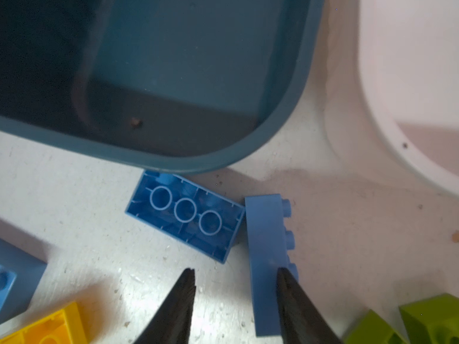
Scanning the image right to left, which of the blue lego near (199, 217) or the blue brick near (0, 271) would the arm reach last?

the blue brick

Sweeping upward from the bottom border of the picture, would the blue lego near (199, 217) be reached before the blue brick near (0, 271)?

no

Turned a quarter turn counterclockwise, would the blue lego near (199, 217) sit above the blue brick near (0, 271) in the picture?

yes

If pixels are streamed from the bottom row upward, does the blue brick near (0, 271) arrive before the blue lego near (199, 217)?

yes

